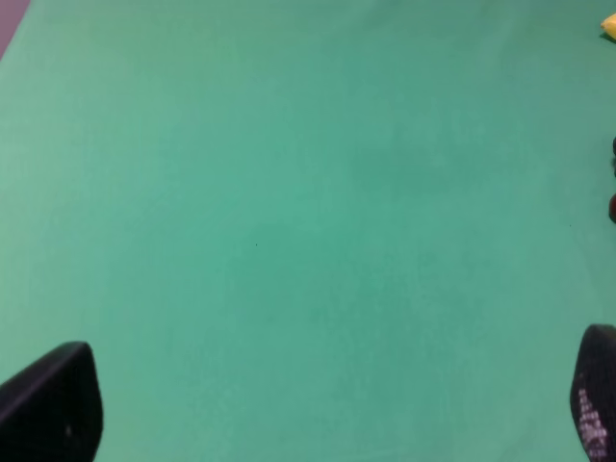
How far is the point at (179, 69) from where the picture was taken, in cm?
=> About 48.3cm
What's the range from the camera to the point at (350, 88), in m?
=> About 0.488m
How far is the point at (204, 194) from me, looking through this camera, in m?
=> About 0.421m
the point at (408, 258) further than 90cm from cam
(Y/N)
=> N
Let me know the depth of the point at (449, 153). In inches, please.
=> About 18.1in
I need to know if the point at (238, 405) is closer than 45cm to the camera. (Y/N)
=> Y
